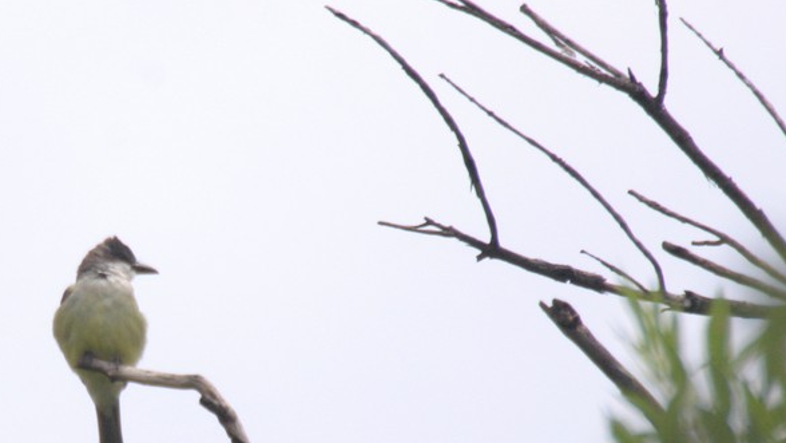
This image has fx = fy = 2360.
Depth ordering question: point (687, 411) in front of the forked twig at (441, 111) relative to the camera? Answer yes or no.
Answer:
yes
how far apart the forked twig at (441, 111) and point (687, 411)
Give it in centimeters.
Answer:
47.5 cm
